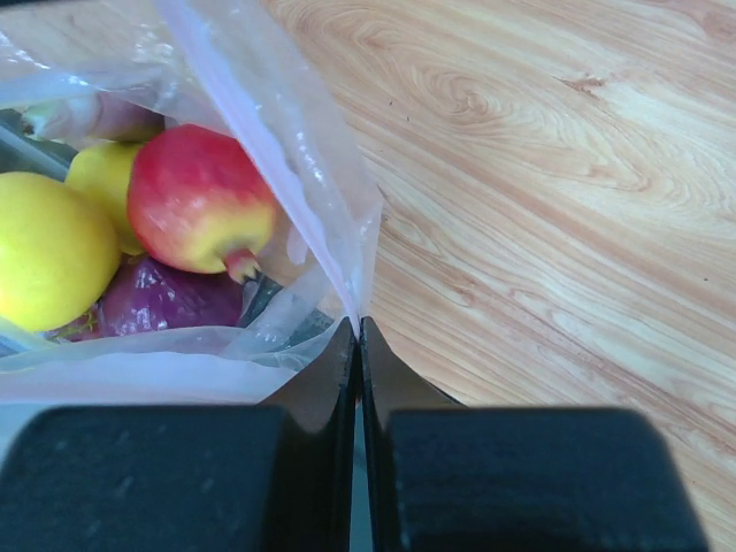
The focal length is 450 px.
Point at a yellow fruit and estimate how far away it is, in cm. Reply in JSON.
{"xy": [60, 253], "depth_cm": 21.7}
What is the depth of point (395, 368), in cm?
10.1
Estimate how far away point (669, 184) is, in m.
0.25
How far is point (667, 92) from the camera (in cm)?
25.3
